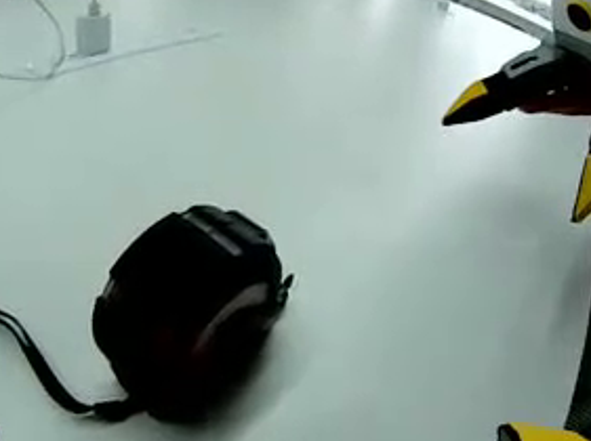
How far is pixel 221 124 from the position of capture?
0.420 meters

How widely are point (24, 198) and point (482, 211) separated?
1.291 ft

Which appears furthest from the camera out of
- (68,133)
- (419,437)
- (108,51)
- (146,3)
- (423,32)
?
(423,32)

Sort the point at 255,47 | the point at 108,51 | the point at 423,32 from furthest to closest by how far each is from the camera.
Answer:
the point at 423,32, the point at 255,47, the point at 108,51

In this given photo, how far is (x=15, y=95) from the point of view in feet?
1.331

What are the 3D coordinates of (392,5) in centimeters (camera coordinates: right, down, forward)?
(30.9, -66.7, 124.2)

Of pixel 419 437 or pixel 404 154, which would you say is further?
pixel 404 154

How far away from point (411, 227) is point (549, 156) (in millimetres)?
352

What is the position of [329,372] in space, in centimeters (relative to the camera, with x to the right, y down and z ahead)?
(1.9, 8.4, 23.4)

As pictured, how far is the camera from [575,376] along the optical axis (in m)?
0.254

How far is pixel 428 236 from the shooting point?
0.345 metres

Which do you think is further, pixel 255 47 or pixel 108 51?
pixel 255 47

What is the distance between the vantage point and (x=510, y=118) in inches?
24.92

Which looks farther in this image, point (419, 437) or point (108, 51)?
point (108, 51)

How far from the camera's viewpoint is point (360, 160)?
417 millimetres

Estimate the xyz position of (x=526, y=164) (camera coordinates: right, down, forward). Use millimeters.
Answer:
(296, -71, 509)

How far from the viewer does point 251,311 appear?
19.1cm

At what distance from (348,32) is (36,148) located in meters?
0.664

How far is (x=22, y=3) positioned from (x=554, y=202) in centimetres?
99.5

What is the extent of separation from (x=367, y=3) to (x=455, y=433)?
1.221 meters

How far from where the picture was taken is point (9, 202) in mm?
281

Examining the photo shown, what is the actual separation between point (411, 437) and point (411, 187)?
0.240 m

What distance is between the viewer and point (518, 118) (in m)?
0.642
